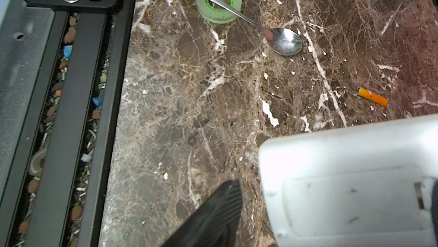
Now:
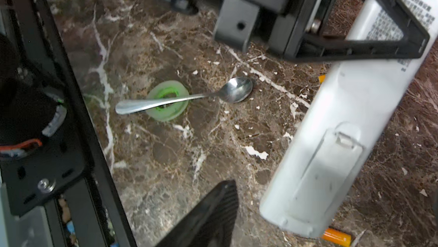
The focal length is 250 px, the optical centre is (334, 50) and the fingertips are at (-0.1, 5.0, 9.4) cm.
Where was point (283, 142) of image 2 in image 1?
[298, 124]
